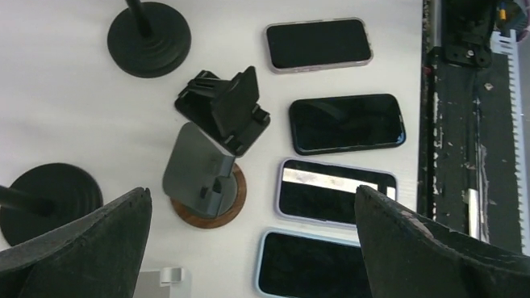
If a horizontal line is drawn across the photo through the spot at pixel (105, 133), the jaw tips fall below it.
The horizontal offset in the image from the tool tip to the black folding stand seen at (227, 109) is 0.028 m left.
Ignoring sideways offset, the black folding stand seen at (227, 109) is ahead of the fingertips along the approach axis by 0.195 m.
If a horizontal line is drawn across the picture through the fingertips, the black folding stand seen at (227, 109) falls above it.
